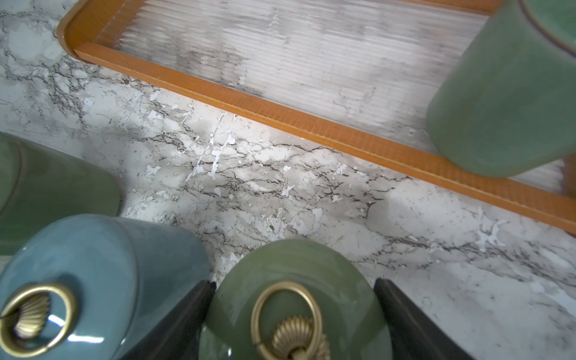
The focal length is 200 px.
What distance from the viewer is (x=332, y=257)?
0.083 metres

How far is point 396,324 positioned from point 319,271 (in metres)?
0.035

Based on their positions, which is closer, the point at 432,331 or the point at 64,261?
the point at 432,331

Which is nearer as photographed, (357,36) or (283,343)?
(283,343)

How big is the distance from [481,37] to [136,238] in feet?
0.690

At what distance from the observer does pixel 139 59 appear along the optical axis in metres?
0.209

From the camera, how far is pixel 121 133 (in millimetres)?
212

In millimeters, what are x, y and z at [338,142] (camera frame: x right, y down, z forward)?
(39, -26, 157)

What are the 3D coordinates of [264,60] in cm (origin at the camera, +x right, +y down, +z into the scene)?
(-2.7, -11.7, 21.6)

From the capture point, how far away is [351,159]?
0.578 ft

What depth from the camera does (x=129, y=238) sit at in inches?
3.93

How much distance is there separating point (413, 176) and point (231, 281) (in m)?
0.141

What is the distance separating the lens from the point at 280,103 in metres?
0.199

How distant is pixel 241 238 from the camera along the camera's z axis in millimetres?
168

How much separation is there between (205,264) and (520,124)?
0.210 metres

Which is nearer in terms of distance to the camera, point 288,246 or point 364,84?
point 288,246

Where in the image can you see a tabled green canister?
(293, 265)

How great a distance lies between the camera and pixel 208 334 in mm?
81
